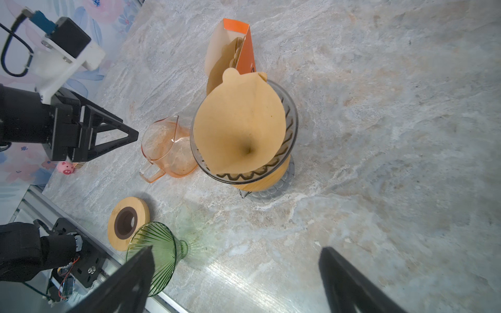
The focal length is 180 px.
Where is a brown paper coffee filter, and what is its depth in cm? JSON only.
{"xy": [239, 124], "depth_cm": 21.7}
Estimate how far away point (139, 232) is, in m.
0.288
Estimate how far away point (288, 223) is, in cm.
29.4
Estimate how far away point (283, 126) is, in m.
0.161
